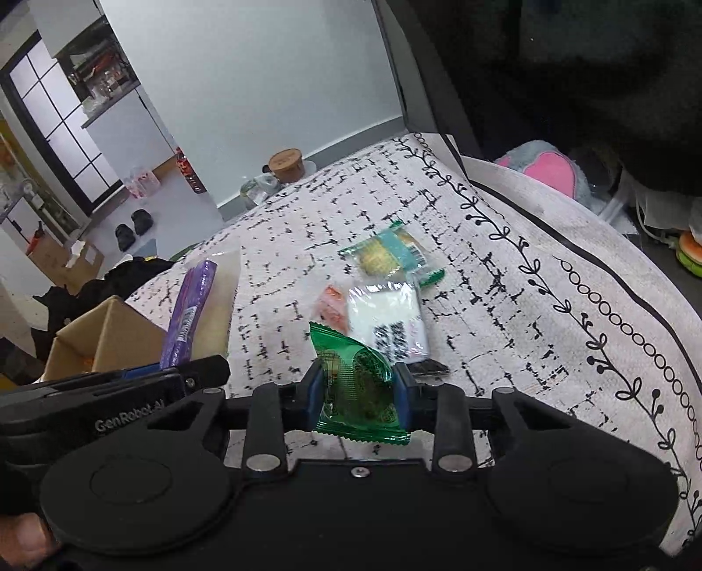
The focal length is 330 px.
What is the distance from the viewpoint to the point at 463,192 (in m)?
0.273

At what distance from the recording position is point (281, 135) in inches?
47.63

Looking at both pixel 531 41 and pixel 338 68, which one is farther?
pixel 338 68

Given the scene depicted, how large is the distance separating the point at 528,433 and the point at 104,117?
2654 mm

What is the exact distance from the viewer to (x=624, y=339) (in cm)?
16.2

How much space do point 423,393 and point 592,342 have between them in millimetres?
147

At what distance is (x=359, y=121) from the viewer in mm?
1290

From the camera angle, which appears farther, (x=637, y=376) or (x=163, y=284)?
(x=163, y=284)

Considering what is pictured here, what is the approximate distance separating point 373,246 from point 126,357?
23.6 cm

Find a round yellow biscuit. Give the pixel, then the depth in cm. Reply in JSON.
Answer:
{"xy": [386, 255], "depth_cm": 26.2}

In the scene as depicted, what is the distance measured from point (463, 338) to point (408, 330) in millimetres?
42

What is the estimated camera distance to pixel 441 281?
25.9 cm

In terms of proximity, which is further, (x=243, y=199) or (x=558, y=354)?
(x=243, y=199)

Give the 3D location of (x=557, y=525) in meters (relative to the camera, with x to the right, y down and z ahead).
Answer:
(0.031, 0.037, 0.035)

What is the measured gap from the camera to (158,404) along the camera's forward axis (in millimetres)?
100

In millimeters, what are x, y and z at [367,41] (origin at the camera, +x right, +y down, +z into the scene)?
(25, -988, 1041)

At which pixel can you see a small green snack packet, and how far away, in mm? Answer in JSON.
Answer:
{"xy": [358, 387], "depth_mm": 128}

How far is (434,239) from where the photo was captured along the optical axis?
0.282m

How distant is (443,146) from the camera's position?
36.0 cm
